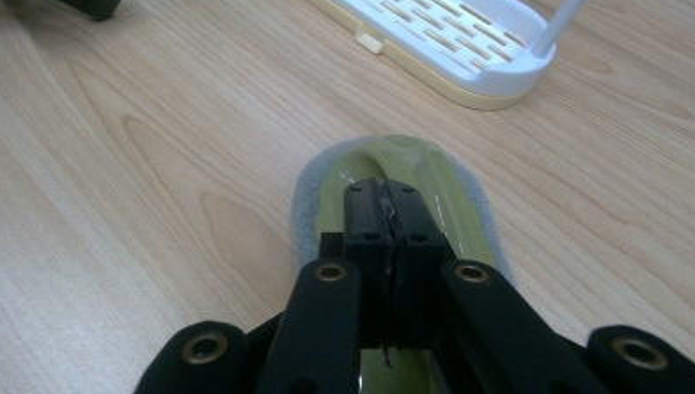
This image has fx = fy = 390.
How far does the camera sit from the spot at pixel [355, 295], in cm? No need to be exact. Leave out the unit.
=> 7
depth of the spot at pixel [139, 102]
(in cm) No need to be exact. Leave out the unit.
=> 19
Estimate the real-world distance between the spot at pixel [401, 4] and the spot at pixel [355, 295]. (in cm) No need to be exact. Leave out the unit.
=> 21
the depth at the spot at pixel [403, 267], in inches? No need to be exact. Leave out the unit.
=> 3
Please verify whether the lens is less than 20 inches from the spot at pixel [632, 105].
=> Yes
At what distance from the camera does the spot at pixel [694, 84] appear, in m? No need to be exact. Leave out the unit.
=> 0.24
